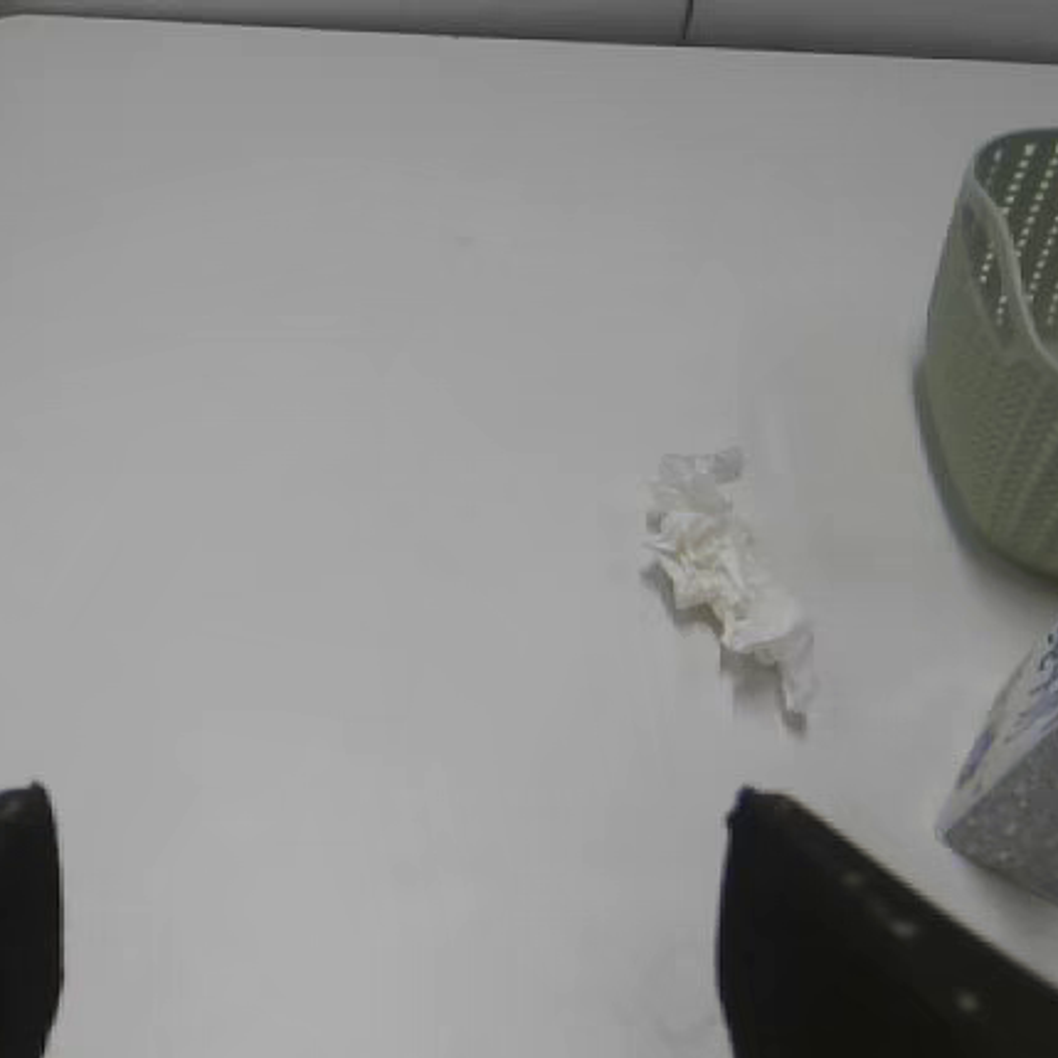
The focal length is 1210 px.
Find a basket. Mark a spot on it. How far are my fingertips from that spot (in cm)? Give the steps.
Where the fingertips would meet: at (389, 881), depth ≈ 12.0 cm
Basket: at (1037, 351), depth ≈ 36.3 cm
Ahead = object depth - fingertip depth = 36.3 - 12.0 = 24.3 cm
Right of the fingertips ≈ 19.7 cm
Down from the fingertips ≈ -9.3 cm
Total distance = √(ahead² + right² + down²) = √(24.3² + 19.7² + (-9.3)²) = 32.6 cm
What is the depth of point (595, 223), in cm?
55.5
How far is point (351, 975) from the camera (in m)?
0.34
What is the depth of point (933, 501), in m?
0.45
